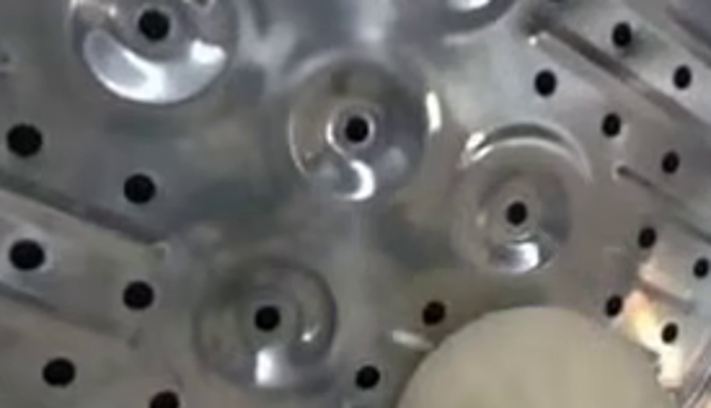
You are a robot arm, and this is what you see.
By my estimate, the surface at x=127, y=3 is 195 millimeters from the camera.
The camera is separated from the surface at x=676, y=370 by 259 millimeters.
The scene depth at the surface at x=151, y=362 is 212 millimeters.
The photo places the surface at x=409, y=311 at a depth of 229 millimeters.
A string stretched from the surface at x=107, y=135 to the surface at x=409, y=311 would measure 86 millimeters.
